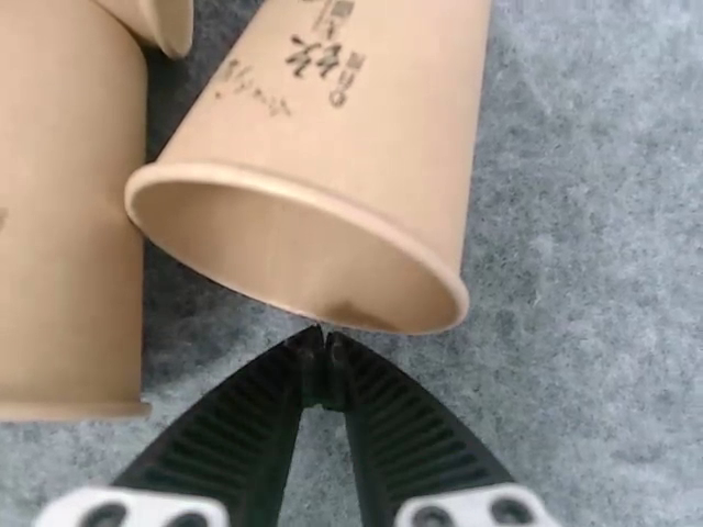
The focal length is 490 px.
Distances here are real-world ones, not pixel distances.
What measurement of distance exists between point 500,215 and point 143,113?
104 millimetres

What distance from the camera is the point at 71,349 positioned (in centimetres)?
8.7

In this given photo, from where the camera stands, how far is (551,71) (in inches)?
6.43

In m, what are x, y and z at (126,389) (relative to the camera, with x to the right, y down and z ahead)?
(-0.047, 0.025, 0.100)

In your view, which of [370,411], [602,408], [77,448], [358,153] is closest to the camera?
[358,153]

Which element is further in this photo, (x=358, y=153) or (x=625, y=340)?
(x=625, y=340)

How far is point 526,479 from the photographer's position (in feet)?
0.473

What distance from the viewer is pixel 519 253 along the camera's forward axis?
0.153 m

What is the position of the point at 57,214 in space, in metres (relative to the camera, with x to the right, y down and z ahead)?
(-0.055, -0.009, 0.089)

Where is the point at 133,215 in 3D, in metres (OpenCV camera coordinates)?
(-0.049, -0.010, 0.106)

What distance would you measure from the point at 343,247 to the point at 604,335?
0.085m

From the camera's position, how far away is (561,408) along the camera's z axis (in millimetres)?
148

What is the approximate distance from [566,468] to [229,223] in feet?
0.393

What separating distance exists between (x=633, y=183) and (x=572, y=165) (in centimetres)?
2.1

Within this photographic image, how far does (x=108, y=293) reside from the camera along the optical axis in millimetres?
97

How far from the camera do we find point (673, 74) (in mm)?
169

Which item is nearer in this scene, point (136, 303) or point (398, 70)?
point (398, 70)

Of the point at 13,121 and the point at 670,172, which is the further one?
the point at 670,172

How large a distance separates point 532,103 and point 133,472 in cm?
14.9

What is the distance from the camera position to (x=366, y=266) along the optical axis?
0.461 feet

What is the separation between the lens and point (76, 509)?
6.7cm

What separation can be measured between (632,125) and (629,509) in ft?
0.395

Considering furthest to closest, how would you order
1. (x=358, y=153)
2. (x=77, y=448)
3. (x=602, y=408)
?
(x=602, y=408)
(x=77, y=448)
(x=358, y=153)
